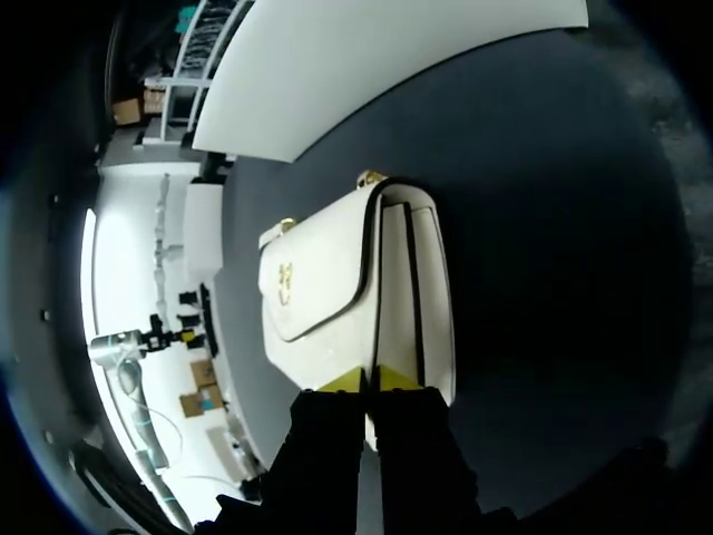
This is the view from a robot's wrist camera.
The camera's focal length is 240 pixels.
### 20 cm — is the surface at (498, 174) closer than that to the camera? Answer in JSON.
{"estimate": true}

